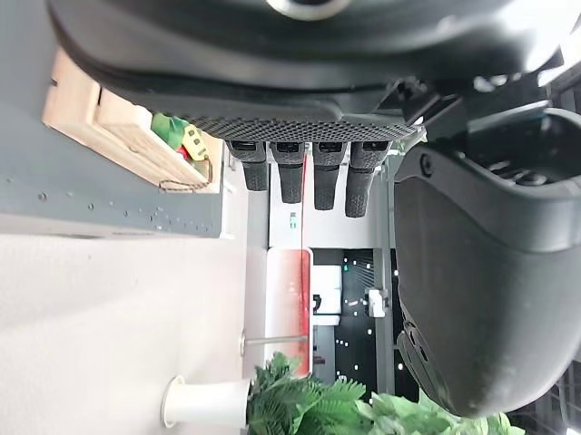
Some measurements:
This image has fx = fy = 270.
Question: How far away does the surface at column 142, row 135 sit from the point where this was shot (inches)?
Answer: Approximately 15.8 in.

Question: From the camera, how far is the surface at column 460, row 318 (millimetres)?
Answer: It's 79 mm away.

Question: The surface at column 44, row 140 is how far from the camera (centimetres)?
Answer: 36.2 cm.

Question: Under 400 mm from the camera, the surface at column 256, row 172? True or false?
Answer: true

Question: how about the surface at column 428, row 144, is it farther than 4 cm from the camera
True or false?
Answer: true

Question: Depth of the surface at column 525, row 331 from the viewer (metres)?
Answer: 0.069 m from the camera.

